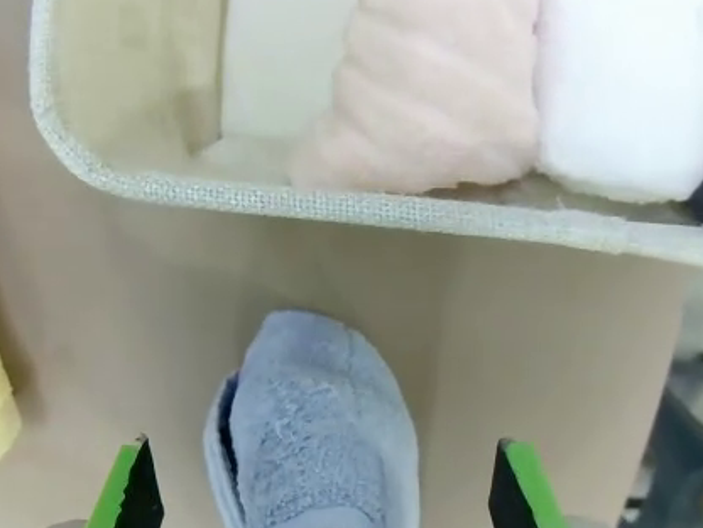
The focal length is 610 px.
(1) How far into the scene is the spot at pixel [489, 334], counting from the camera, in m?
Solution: 0.292 meters.
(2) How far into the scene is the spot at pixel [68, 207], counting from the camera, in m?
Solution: 0.282 meters.
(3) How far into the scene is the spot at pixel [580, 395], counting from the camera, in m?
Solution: 0.298 meters.
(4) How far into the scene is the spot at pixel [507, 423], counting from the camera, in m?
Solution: 0.303 meters.
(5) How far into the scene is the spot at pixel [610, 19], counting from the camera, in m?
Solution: 0.182 meters.
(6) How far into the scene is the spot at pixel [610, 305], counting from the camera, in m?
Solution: 0.288 meters.
